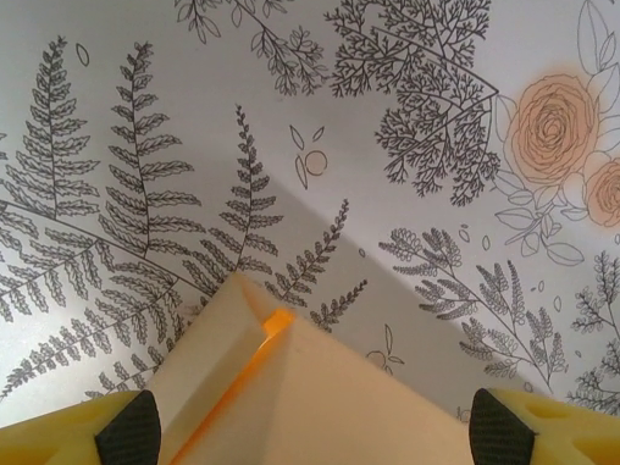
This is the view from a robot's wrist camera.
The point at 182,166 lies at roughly 13 centimeters from the camera.
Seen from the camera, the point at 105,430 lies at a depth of 7 centimeters.
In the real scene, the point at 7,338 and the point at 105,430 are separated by 7 centimeters, point to point.
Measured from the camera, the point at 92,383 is 14 centimeters away.
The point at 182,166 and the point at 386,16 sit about 7 centimeters from each other.
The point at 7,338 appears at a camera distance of 13 centimeters.
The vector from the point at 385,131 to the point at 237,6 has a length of 6 centimeters.
